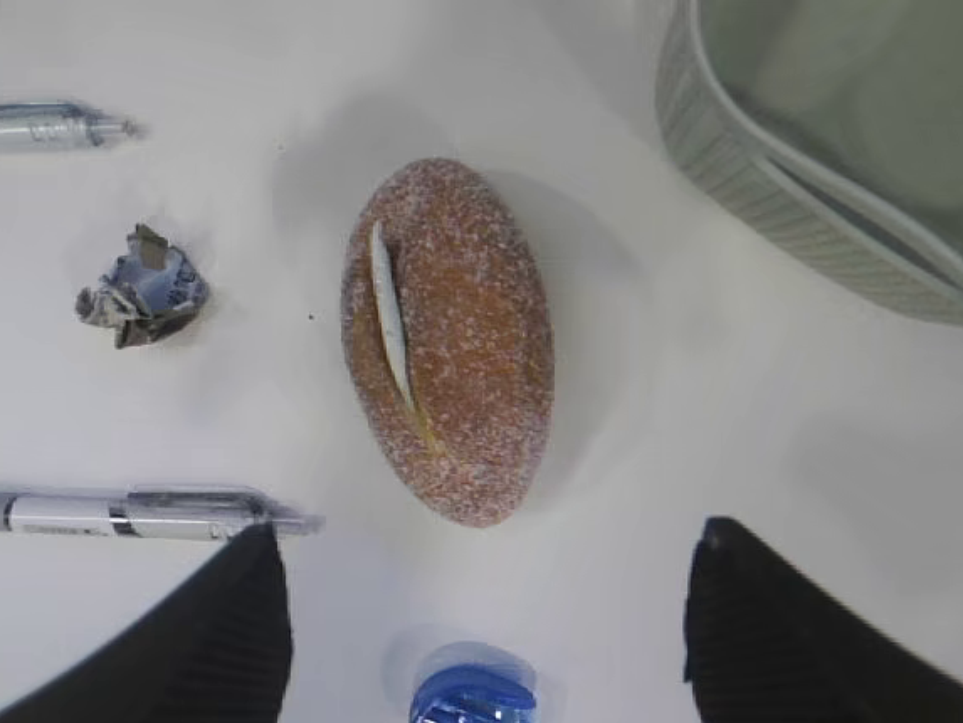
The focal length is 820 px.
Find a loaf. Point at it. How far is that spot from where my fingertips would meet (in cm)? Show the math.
Where the fingertips would meet: pixel (482, 543), depth ≈ 12.1 cm
Loaf: pixel (466, 446), depth ≈ 24.2 cm
Ahead = object depth - fingertip depth = 24.2 - 12.1 = 12.1 cm
Right of the fingertips ≈ -0.6 cm
Down from the fingertips ≈ -0.3 cm
Distance = sqrt(ahead^2 + right^2 + down^2) = sqrt(12.1^2 + (-0.6)^2 + (-0.3)^2) = 12.1 cm
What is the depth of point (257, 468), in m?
0.286
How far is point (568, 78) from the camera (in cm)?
29.3
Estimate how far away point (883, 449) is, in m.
0.293
